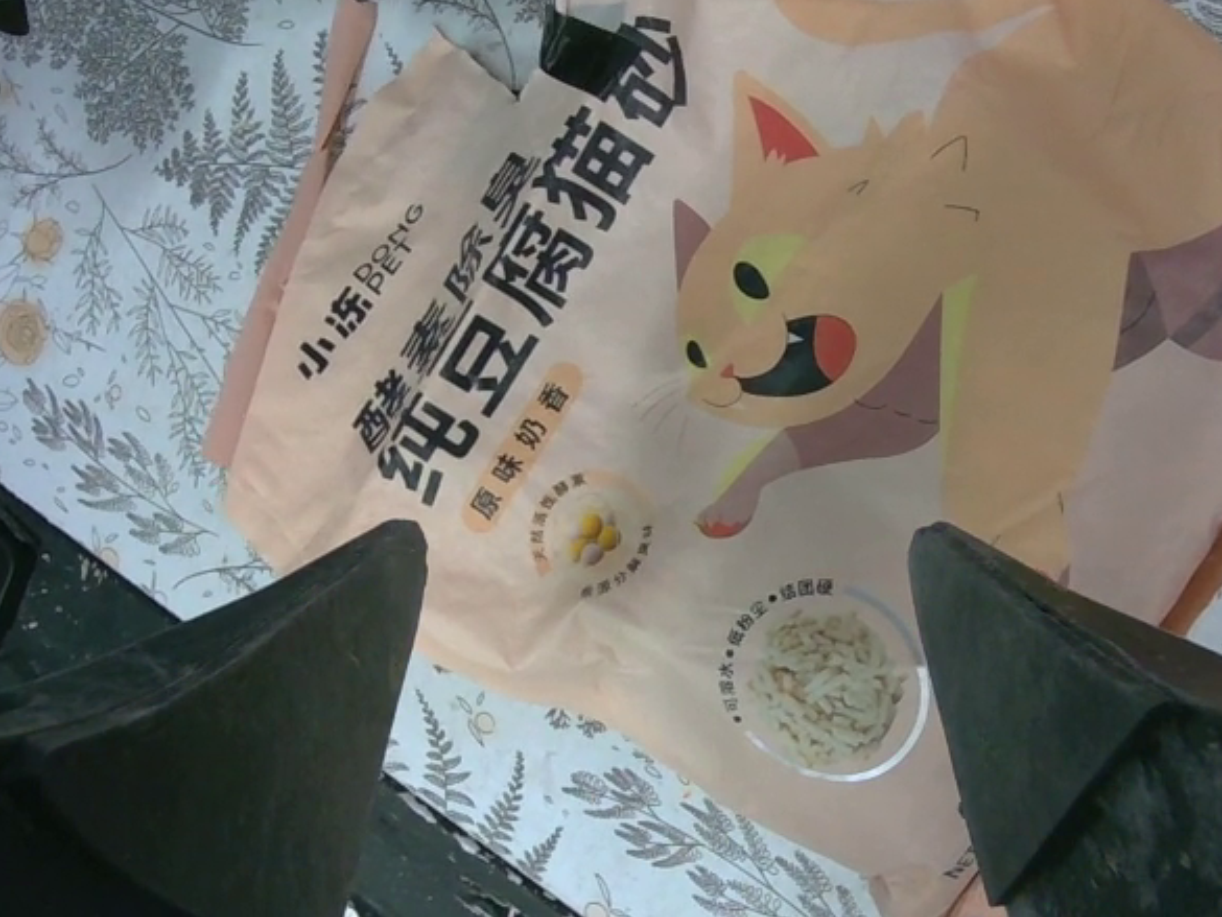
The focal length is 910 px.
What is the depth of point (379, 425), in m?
0.277
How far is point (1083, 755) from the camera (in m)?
0.087
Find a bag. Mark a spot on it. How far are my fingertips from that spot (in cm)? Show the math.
Where the fingertips would meet: at (666, 539), depth: about 14.9 cm
Bag: at (936, 260), depth: about 21.8 cm
Ahead = object depth - fingertip depth = 21.8 - 14.9 = 6.9 cm
Right of the fingertips: about 6.5 cm
Down from the fingertips: about -5.9 cm
Straight-line distance = sqrt(ahead^2 + right^2 + down^2) = sqrt(6.9^2 + 6.5^2 + (-5.9)^2) = 11.2 cm
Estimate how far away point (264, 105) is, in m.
0.336
